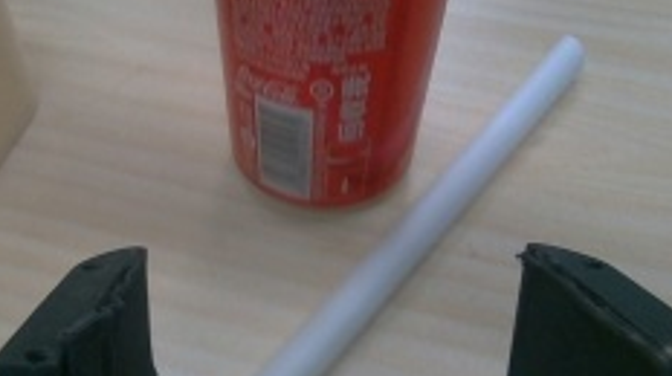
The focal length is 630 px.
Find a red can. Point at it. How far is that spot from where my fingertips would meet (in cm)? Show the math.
Where the fingertips would meet: at (324, 279), depth ≈ 11.2 cm
Red can: at (334, 33), depth ≈ 13.2 cm
Forward = object depth - fingertip depth = 13.2 - 11.2 = 2.0 cm
Right of the fingertips ≈ 0.4 cm
Down from the fingertips ≈ -5.1 cm
Total distance = √(forward² + right² + down²) = √(2.0² + 0.4² + (-5.1)²) = 5.5 cm
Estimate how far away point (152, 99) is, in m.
0.22
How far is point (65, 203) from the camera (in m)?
0.19
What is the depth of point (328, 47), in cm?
13.5
